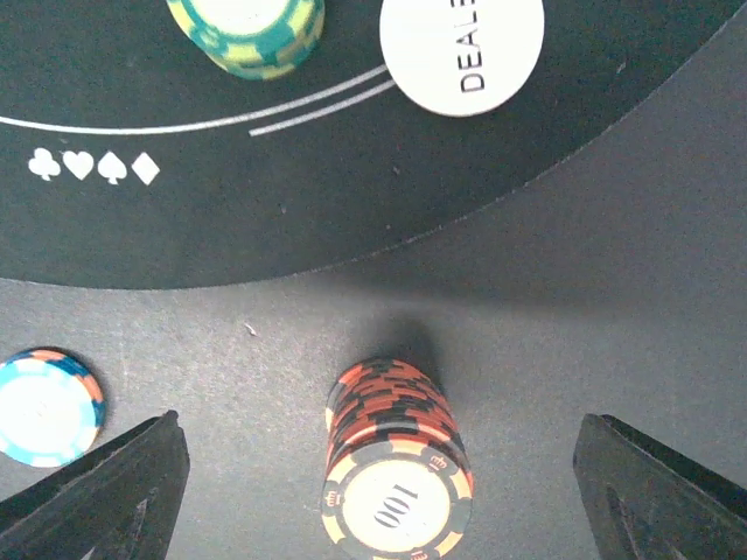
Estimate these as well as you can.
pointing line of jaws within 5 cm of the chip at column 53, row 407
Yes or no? no
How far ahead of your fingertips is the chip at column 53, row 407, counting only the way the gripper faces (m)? Approximately 0.05 m.
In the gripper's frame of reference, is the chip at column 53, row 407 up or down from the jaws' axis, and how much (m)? 0.04 m down.
